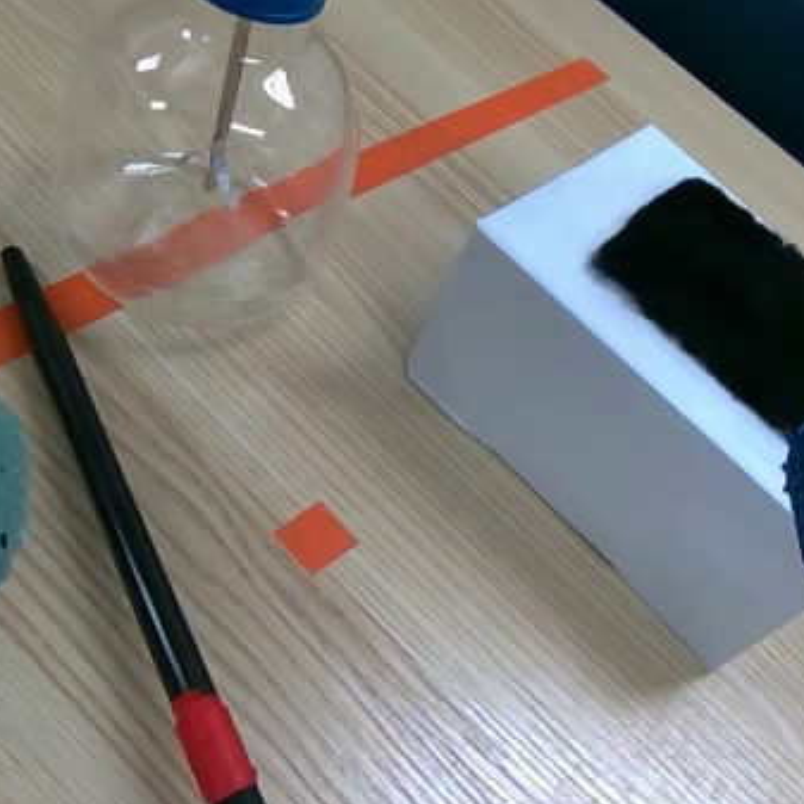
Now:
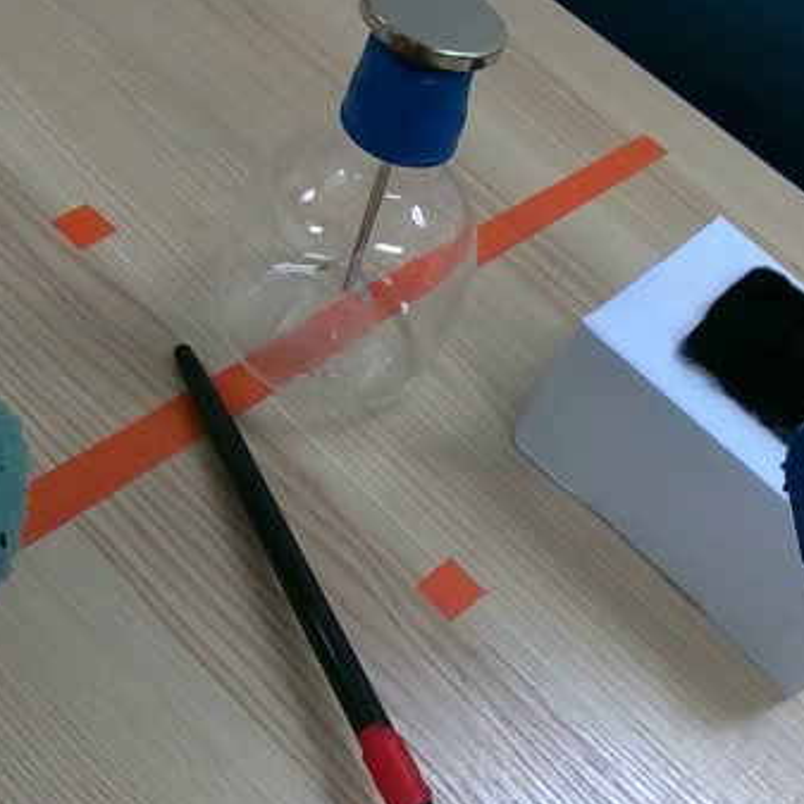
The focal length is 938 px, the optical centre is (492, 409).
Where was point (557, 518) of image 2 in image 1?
[451, 462]
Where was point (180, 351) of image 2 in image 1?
[8, 254]
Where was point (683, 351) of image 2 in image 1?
[594, 263]
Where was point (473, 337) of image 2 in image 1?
[369, 258]
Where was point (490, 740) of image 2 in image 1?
[350, 714]
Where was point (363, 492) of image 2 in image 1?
[220, 423]
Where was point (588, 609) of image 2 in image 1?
[480, 565]
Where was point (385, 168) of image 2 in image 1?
[239, 28]
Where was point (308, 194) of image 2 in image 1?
[150, 61]
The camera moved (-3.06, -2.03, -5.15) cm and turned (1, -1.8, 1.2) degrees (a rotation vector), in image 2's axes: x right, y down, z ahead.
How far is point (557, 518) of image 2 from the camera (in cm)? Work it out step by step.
Same point in image 1: (451, 462)
Lens distortion: small
With the camera's turn undone = (451, 462) rotated by (-1, 1.8, -1.2) degrees = (482, 479)
Shift in x = 482 - 557 = -75 px
Pixels from centre = 482 - 492 = -10 px
Depth = (focal length * move right - pixels from centre * move ahead) / shift = (938 * (-3.06) - (-10) * (-5.15)) / (-75) = (-2870.28 - 51.5) / (-75) = -2921.78 / (-75) = 39.0 cm
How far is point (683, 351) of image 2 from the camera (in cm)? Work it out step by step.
Same point in image 1: (594, 263)
Lens distortion: small
With the camera's turn undone = (594, 263) rotated by (-1, 1.8, -1.2) degrees = (621, 277)
Shift in y = 277 - 351 = -74 px
Pixels from centre = 277 - 409 = -132 px
Depth = (focal length * move down - pixels from centre * move ahead) / shift = (938 * (-2.03) - (-132) * (-5.15)) / (-74) = (-1904.14 - 679.8) / (-74) = -2583.94 / (-74) = 34.9 cm
